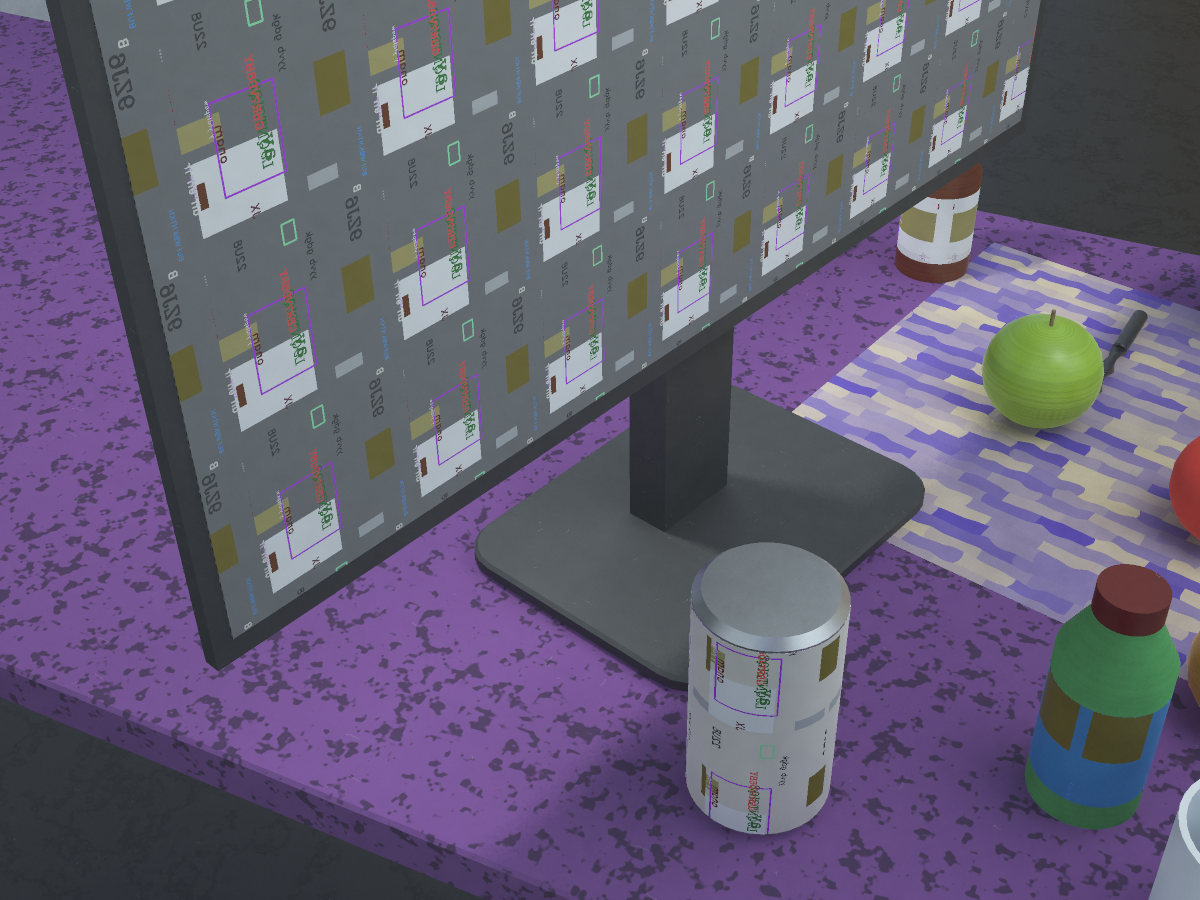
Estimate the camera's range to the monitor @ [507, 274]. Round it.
Close to 25 in.

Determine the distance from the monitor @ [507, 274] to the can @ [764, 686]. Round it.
~8 in

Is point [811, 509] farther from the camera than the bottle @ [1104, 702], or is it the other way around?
Point [811, 509] lies farther out.

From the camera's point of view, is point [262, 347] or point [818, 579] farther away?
It would be point [818, 579].

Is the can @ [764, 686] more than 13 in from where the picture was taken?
yes

